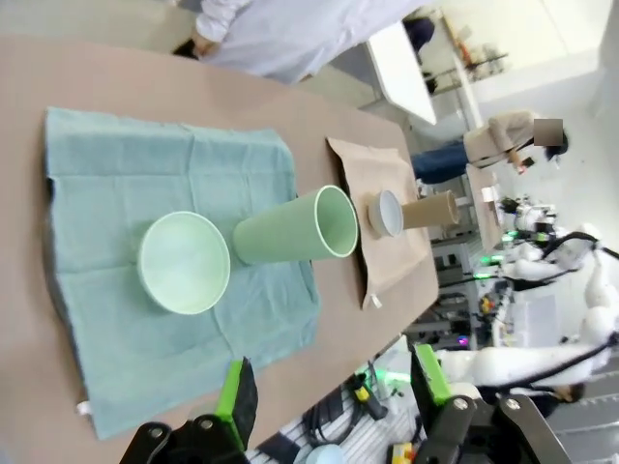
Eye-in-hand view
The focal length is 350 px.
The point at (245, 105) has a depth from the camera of 593 mm.
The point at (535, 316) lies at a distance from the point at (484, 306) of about 414 mm.
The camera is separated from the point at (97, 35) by 1061 mm.
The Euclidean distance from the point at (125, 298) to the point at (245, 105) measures 396 mm.
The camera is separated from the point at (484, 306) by 2337 mm.
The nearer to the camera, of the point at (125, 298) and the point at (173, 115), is the point at (125, 298).
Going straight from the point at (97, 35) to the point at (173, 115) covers 1059 mm.
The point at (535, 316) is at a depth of 2135 mm.
